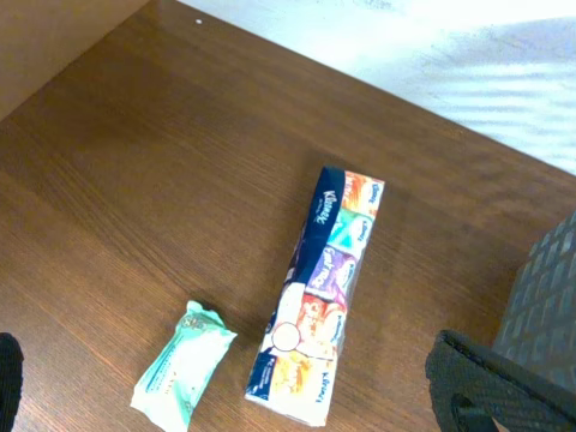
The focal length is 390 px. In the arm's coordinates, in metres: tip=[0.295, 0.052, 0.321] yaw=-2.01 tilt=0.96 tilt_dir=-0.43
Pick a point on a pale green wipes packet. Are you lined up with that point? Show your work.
Pale green wipes packet: pixel (171, 385)
Spot straight below the gripper: (241, 410)
Offset right in the image ≈ -0.067 m
Offset up in the image ≈ 0.020 m
Image right, in the arm's axes = (cos(yaw), sin(yaw)) = (cos(-2.01), sin(-2.01)) = (-0.425, -0.905)
Image up, in the arm's axes = (-sin(yaw), cos(yaw)) = (0.905, -0.425)
Move = offset right × image right + offset up × image up = -0.067 × (-0.425, -0.905) + 0.020 × (0.905, -0.425) = (0.047, 0.052) m
New position = tip + move = (0.295, 0.052) + (0.047, 0.052) = (0.342, 0.104) m
Length of the move = √(0.047² + 0.052²) = 0.070 m
Lined up (within 0.02 m)? 0.070 ≥ 0.02, so no
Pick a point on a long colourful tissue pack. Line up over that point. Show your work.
Long colourful tissue pack: pixel (301, 348)
Spot straight below the gripper: (241, 410)
Offset right in the image ≈ 0.056 m
Offset up in the image ≈ 0.050 m
Image right, in the arm's axes = (cos(yaw), sin(yaw)) = (cos(-2.01), sin(-2.01)) = (-0.425, -0.905)
Image up, in the arm's axes = (-sin(yaw), cos(yaw)) = (0.905, -0.425)
Move = offset right × image right + offset up × image up = 0.056 × (-0.425, -0.905) + 0.050 × (0.905, -0.425) = (0.021, -0.072) m
New position = tip + move = (0.295, 0.052) + (0.021, -0.072) = (0.316, -0.020) m
Length of the move = √(0.021² + (-0.072)²) = 0.075 m
Lined up before the move (within 0.02 m)? 0.075 ≥ 0.02, so no
